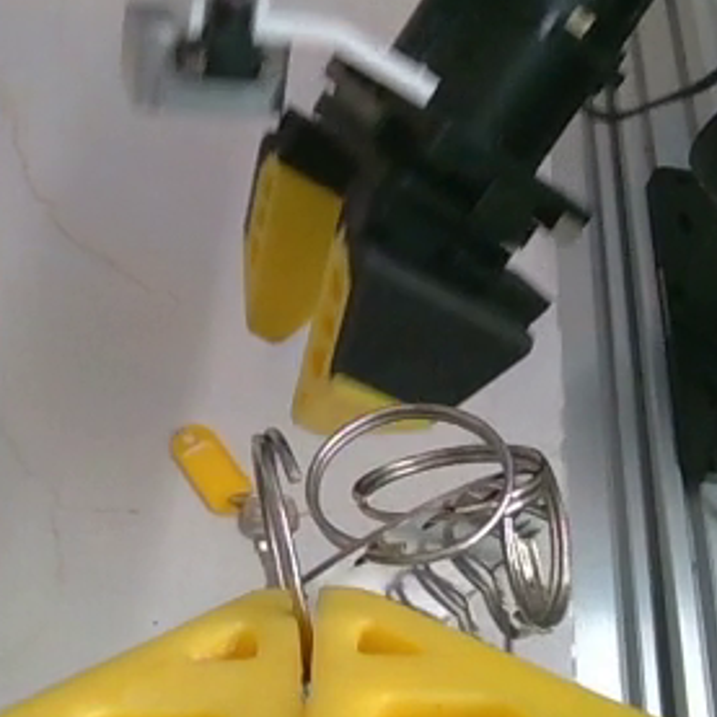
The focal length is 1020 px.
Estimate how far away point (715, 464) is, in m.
0.477
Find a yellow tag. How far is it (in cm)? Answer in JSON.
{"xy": [203, 456], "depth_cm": 46.3}
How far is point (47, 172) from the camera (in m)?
0.567
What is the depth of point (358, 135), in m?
0.285
